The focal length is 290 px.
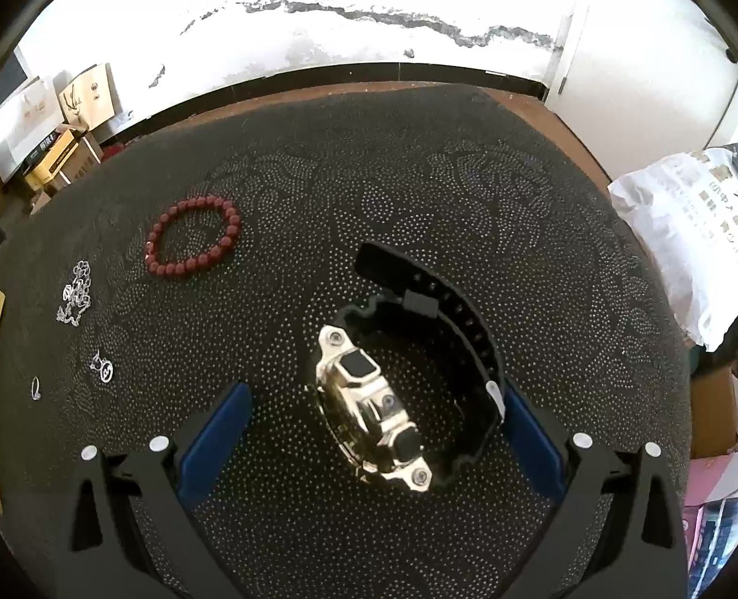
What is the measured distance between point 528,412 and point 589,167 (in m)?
1.336

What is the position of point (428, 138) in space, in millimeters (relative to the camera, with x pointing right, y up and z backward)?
(43, 117, -186)

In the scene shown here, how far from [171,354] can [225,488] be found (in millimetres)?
70

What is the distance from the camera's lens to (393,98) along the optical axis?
21.7cm

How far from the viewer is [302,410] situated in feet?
0.363

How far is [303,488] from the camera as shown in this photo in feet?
0.316

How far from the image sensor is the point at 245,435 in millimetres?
106

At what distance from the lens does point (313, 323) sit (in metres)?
0.127

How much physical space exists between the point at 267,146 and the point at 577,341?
23.6 centimetres

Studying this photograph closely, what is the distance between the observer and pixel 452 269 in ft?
0.452

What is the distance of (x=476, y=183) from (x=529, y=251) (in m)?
0.056

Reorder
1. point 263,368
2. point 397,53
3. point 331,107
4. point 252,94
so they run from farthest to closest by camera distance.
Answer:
point 252,94, point 397,53, point 331,107, point 263,368

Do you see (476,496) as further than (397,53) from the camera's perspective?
No

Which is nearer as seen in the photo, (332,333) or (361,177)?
(332,333)

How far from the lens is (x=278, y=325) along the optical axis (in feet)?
0.415

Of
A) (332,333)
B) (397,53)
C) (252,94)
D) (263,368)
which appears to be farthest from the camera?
(252,94)

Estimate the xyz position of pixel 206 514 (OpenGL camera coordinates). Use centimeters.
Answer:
(-7.3, -9.6, -8.8)

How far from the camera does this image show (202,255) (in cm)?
13.6

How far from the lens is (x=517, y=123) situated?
20.6cm

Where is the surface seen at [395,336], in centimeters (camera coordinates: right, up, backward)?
(1.1, -1.6, -12.2)

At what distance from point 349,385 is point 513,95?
1717mm

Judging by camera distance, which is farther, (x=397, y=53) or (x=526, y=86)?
(x=526, y=86)

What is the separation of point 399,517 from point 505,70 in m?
1.703
